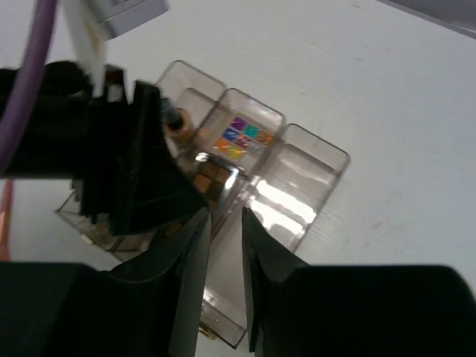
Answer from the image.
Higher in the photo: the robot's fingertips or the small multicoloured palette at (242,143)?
The small multicoloured palette at (242,143) is higher in the photo.
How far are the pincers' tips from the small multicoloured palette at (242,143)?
About 8.9 inches from the small multicoloured palette at (242,143).
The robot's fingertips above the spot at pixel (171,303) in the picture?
Yes.
